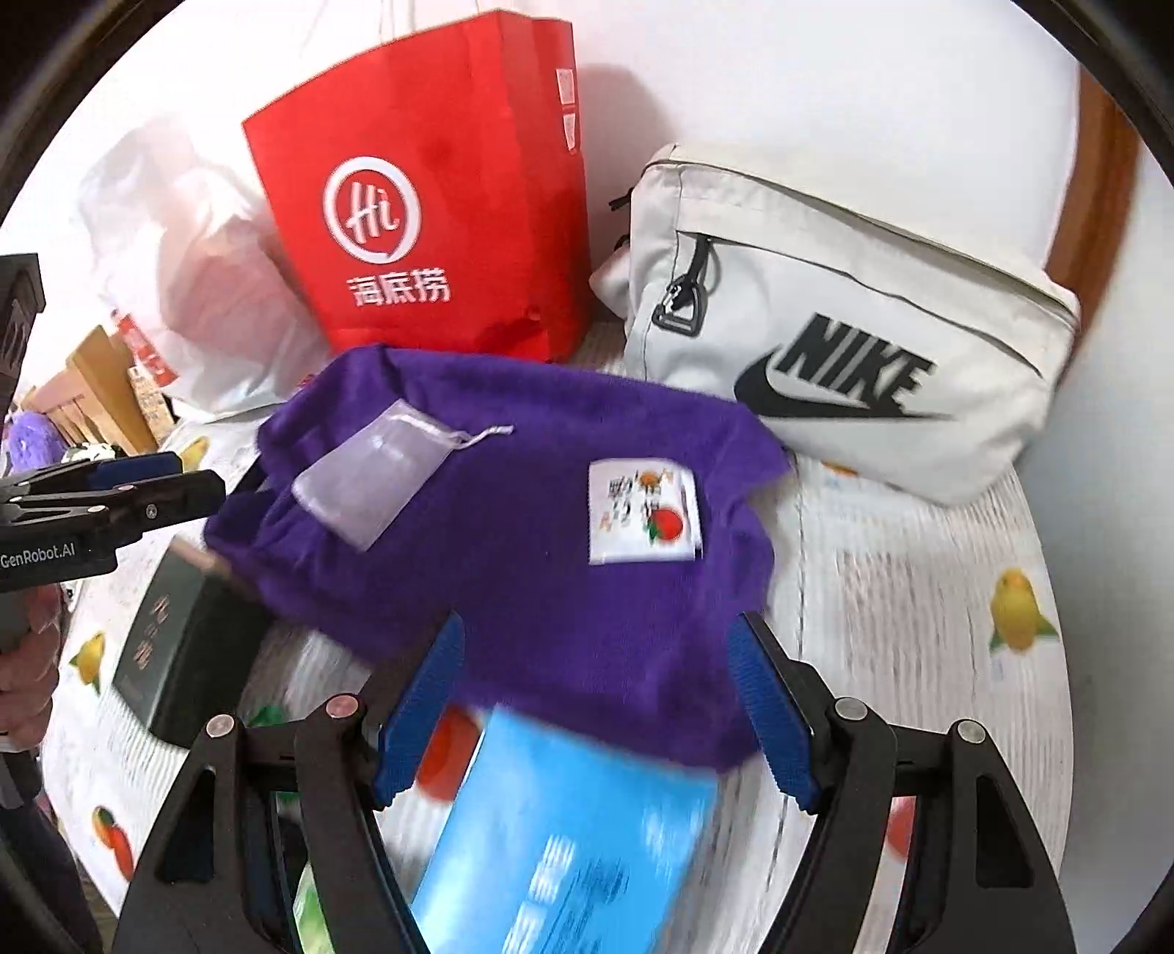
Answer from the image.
Which would leave less of the scene visible when the robot holds it up to its camera, the purple towel seen at (528,572) or the white snack packet seen at (642,514)?
The purple towel.
Sweeping a ruler's edge top-to-bottom across the picture, which object does it meet first, the blue pack or the white snack packet seen at (642,514)?
The white snack packet.
Suppose I mirror this picture across its horizontal axis. Would the white Nike bag seen at (844,330) then appear on the left or right?
Right.
To stretch a string straight from the camera to one object, which needs the longer string, the blue pack or the white snack packet seen at (642,514)?
The white snack packet.
With x increasing rightward, is the step dx from the white Nike bag seen at (844,330) to the image centre positive?
No.
